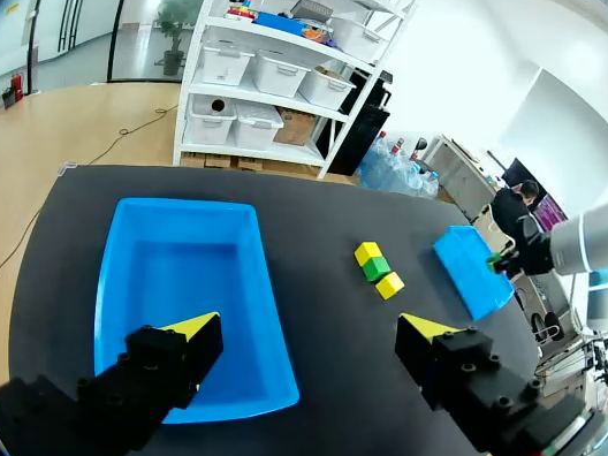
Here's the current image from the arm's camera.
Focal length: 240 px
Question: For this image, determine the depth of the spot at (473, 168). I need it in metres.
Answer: 1.888 m

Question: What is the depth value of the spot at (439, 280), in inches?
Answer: 18.3 in

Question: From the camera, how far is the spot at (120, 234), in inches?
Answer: 8.3 in

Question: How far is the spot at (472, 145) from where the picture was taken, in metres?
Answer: 2.529 m

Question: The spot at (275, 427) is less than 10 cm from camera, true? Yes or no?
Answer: no

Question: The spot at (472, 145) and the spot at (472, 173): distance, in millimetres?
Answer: 489 mm

